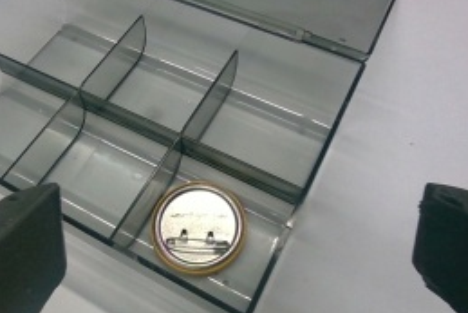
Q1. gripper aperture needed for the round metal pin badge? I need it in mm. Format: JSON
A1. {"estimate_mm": 42}

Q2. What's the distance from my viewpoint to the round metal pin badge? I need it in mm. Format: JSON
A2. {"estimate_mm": 185}

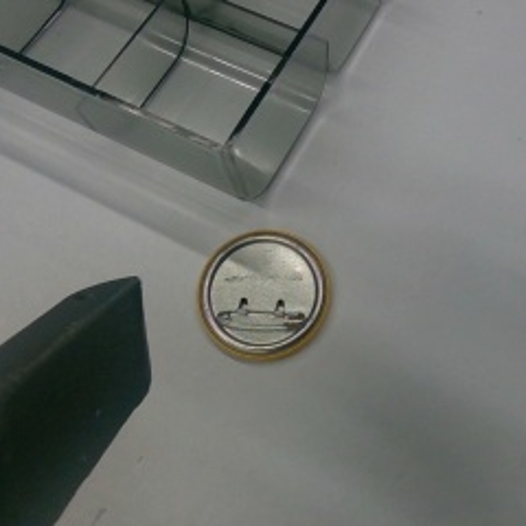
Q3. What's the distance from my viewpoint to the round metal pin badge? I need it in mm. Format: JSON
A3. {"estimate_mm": 160}

